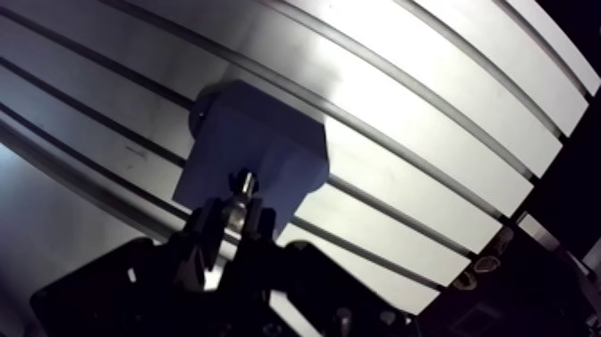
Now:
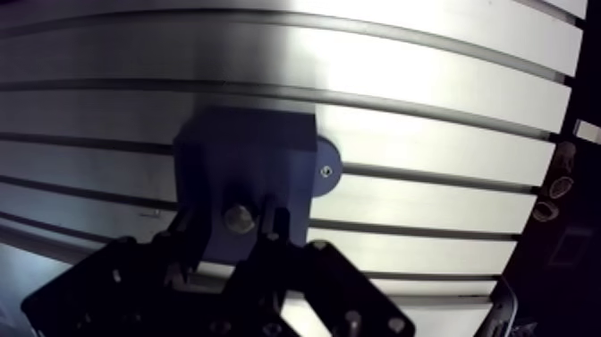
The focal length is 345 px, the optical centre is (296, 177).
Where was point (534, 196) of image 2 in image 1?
[468, 260]
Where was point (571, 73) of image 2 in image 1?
[539, 175]
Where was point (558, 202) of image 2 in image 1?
[478, 277]
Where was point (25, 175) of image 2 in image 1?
[28, 66]
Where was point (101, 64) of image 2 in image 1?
out of view
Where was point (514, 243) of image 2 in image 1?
[437, 293]
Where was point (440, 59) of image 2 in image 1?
[440, 122]
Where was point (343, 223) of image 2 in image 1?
[304, 222]
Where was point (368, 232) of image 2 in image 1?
[322, 238]
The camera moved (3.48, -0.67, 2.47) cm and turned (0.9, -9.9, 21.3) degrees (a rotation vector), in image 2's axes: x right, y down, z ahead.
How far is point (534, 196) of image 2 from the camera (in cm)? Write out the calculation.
Same point in image 1: (468, 260)
Lens distortion: too large to triangulate
Depth ≈ 25.0 cm
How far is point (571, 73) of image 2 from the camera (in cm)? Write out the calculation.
Same point in image 1: (539, 175)
Lens distortion: too large to triangulate
Depth ≈ 20.0 cm
